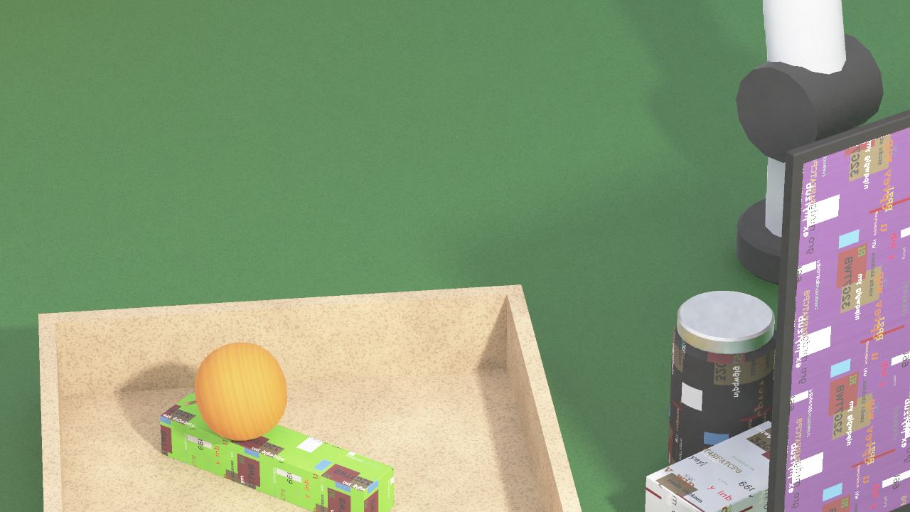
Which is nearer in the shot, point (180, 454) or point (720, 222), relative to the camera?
point (180, 454)

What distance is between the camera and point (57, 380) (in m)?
2.77

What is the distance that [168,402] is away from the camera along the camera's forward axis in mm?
2860

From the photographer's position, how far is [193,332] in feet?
9.36

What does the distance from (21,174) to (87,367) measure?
398 mm

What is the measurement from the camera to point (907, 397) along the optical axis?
2489 millimetres

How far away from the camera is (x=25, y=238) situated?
310.2cm

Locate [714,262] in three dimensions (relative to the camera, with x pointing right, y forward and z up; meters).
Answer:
(0.230, 3.065, -0.005)

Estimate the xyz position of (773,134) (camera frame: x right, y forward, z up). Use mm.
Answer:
(274, 2972, 104)

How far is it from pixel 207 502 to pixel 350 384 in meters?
0.21

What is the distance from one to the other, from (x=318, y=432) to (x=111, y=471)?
17.3cm

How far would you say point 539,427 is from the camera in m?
2.71

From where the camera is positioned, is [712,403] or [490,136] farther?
[490,136]

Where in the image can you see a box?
(281, 464)

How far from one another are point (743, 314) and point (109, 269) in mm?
633

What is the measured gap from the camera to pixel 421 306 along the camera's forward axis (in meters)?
2.87

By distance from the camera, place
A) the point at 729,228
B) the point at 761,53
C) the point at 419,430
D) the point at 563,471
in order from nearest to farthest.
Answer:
1. the point at 563,471
2. the point at 419,430
3. the point at 729,228
4. the point at 761,53

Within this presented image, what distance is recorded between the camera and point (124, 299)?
3.01 m
